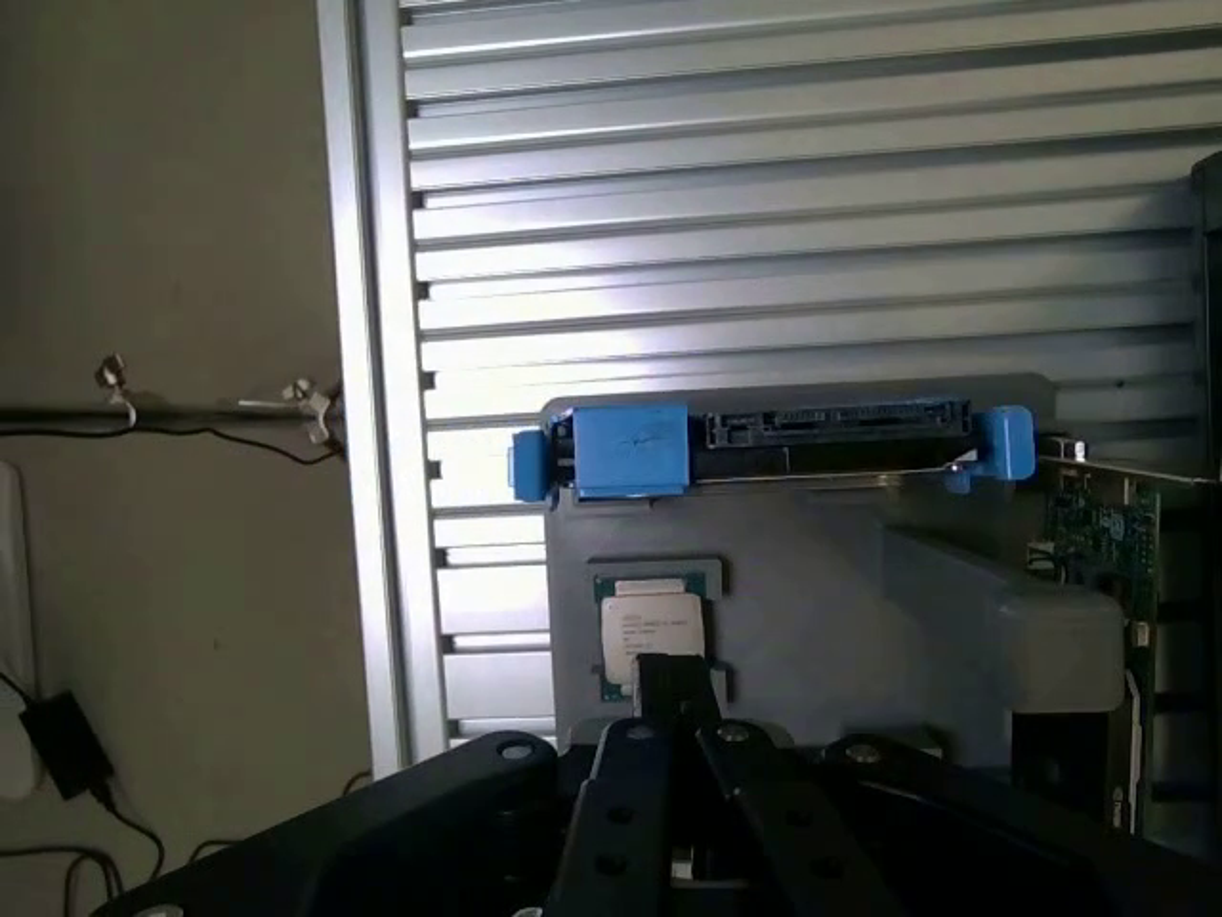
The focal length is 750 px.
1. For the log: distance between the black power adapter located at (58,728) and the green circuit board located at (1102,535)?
Approx. 152.2 cm
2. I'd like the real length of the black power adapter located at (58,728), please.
Approx. 17.2 cm
